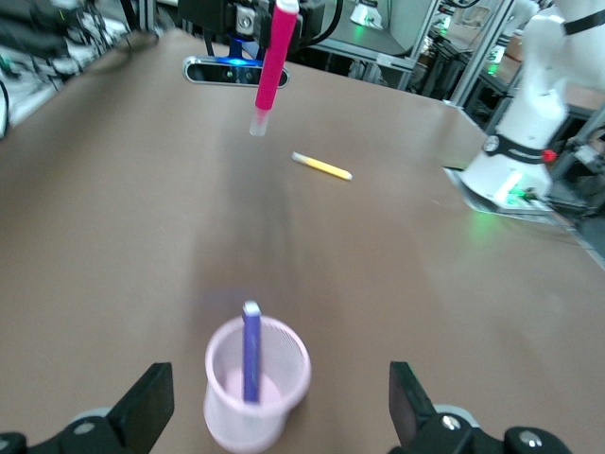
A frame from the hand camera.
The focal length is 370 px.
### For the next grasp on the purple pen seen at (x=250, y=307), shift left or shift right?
Left

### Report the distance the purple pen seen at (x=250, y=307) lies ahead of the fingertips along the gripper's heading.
0.175 m

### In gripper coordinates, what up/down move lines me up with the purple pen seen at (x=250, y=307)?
0.024 m down

